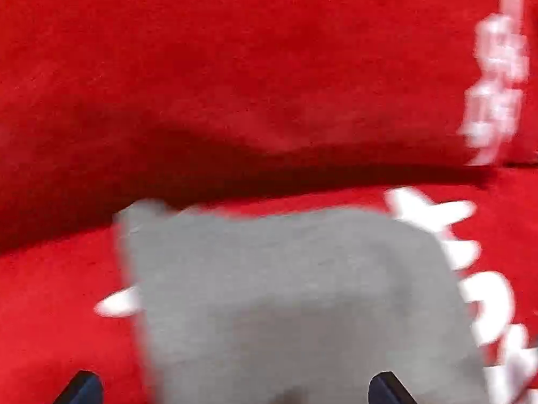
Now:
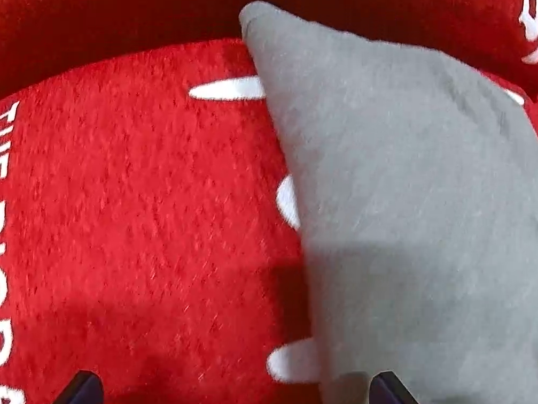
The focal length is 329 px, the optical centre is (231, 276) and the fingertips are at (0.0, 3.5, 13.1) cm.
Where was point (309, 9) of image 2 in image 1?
[208, 193]
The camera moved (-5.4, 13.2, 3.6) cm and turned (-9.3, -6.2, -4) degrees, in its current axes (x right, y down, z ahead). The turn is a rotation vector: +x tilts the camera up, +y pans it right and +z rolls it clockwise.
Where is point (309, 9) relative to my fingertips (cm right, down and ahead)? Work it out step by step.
In image 1: (208, 193)
Lens distortion: too large to triangulate
Depth by eye ≈ 19.0 cm
Right of the camera ≈ 6.1 cm
Down from the camera ≈ -20.9 cm
From the fingertips = (right, down, depth) − fingertips = (6.1, -20.9, 19.0) − (0.0, 3.5, 13.1) = (6.1, -24.4, 5.9) cm
Between the fingers? no
